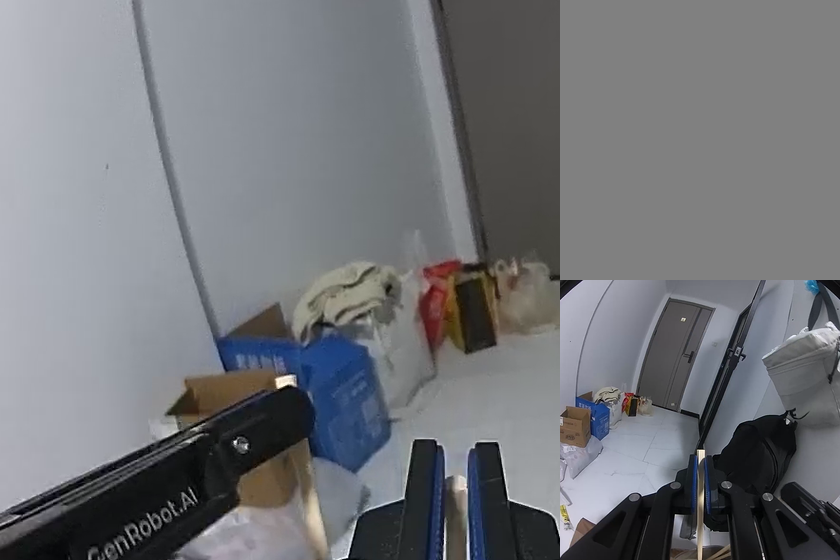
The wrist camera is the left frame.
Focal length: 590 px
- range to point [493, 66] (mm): 2130
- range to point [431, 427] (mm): 1452
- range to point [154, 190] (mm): 1296
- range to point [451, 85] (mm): 2255
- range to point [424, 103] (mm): 2287
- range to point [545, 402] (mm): 1385
